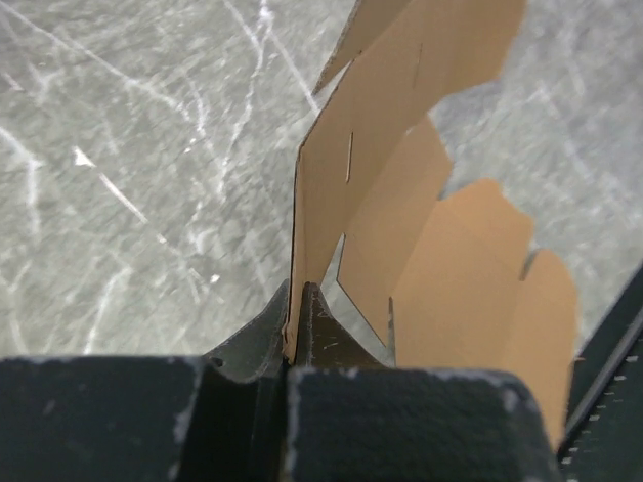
Operator: What depth does the camera see the spot at <14, 342> at?
Robot: approx. 11.6 inches
Operator: Give the depth of the spot at <444, 267> relative to the camera.
Robot: approx. 13.1 inches
Operator: If I'm looking through this camera, how far away is the spot at <370, 308>?
Robot: approx. 12.4 inches
Operator: distance from the spot at <444, 267> to the spot at <14, 342>?
Robot: approx. 13.3 inches
Operator: What's the distance to the spot at <105, 246> from the camera position?
Robot: approx. 12.7 inches
Operator: Could you estimate how far the spot at <608, 358> is from the camera?
Robot: approx. 12.9 inches
Operator: How far apart, point to point, are the spot at <370, 308> and the spot at <619, 424>?
Robot: approx. 8.4 inches
Operator: Let me know whether the spot at <619, 424> is farther from the camera than 9.2 inches.
Robot: yes
